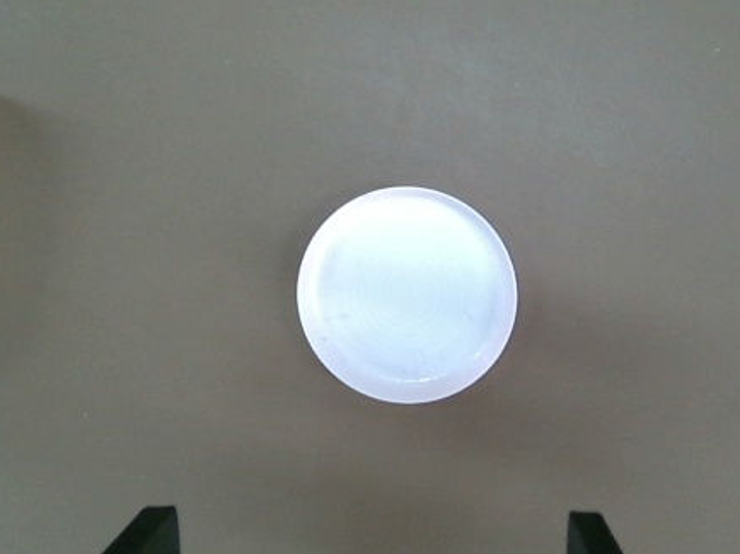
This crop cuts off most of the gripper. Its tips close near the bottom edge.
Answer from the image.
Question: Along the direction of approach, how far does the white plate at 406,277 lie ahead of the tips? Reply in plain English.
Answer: That'd be 40.3 cm.

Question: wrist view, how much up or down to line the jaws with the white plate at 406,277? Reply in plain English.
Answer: Offset is 2.2 cm up.

